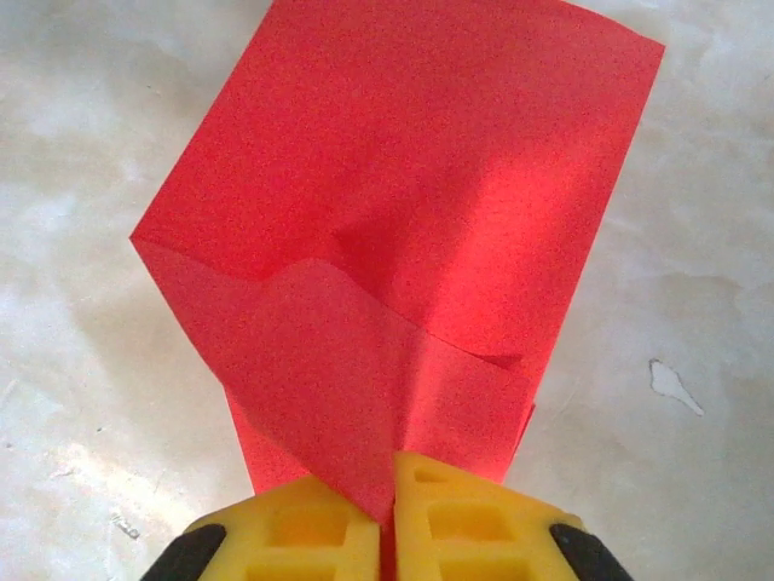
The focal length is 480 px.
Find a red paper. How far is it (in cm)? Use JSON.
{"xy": [364, 239], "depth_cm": 11.8}
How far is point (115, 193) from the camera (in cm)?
12.3
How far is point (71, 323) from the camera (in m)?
0.118
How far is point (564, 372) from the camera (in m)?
0.115
